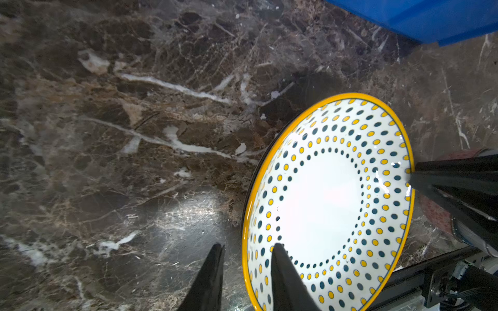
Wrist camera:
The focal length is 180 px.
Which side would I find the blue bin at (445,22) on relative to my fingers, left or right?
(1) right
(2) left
(1) right
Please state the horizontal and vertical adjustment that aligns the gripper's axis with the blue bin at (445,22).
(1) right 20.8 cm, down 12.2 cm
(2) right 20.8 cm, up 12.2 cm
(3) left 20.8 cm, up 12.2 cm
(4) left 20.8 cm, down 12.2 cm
(2) right 20.8 cm, up 12.2 cm
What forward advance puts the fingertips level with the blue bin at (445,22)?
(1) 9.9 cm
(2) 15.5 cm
(2) 15.5 cm
